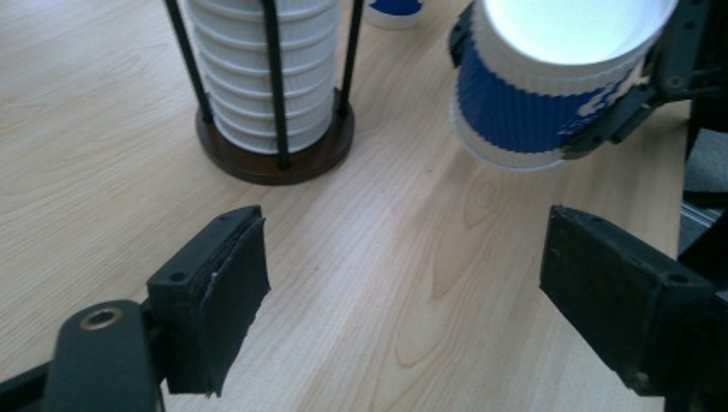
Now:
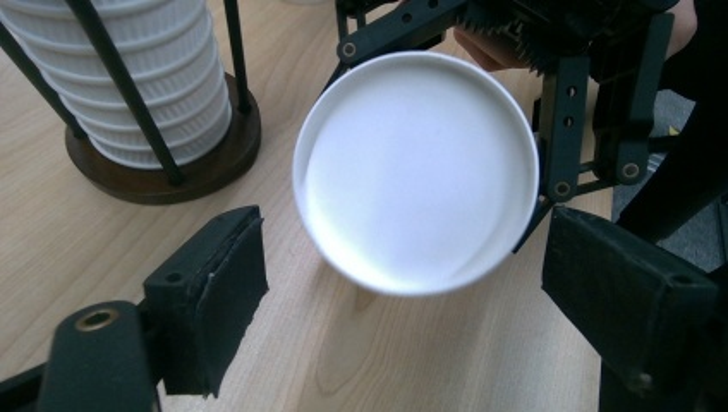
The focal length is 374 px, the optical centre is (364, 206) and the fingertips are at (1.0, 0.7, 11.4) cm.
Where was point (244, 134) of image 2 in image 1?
[341, 134]
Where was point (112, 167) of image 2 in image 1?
[232, 148]
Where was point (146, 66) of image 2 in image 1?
[290, 63]
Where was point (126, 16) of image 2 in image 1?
[289, 22]
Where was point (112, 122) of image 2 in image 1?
[247, 109]
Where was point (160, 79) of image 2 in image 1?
[296, 76]
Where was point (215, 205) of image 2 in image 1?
[312, 191]
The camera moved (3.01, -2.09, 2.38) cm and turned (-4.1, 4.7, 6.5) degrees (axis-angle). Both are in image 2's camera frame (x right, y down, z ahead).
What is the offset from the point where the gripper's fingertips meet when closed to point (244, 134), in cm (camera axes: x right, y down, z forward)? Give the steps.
Match in image 1: (341, 134)
Lens distortion: small
With the camera's turn undone = (341, 134) rotated by (4.1, -4.7, -6.5) degrees = (300, 110)
Shift in x = 300 − 244 = 56 px
Pixels from centre = 300 − 364 = -64 px
Depth = (focal length × move right − pixels from centre × move ahead) / shift = (374 × 3.01 − (-64) × 2.38) / 56 = (1125.74 − (-152.32)) / 56 = 1278.06 / 56 = 22.8 cm
Right of the camera = (x − centre x) × depth / focal length = (244 − 364) × 22.8 / 374 = -7.3 cm
Down from the camera = (y − centre y) × depth / focal length = (134 − 206) × 22.8 / 374 = -4.4 cm
From the fingertips = (right, down, depth) − fingertips = (-7.3, -4.4, 22.8) − (1.0, 0.7, 11.4) = (-8.3, -5.1, 11.4) cm
Between the fingers? no
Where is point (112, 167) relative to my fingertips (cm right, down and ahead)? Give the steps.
Match in image 1: (232, 148)
Lens distortion: small
With the camera's turn undone = (232, 148) rotated by (4.1, -4.7, -6.5) degrees = (187, 136)
Shift in x = 187 − 112 = 75 px
Pixels from centre = 187 − 364 = -177 px
Depth = (focal length × move right − pixels from centre × move ahead) / shift = (374 × 3.01 − (-177) × 2.38) / 75 = (1125.74 − (-421.26)) / 75 = 1547 / 75 = 20.6 cm
Right of the camera ≈ -14.0 cm
Down from the camera ≈ -2.2 cm
From the fingertips = (right, down, depth) − fingertips = (-14.0, -2.2, 20.6) − (1.0, 0.7, 11.4) = (-15.0, -2.9, 9.2) cm
Between the fingers? no
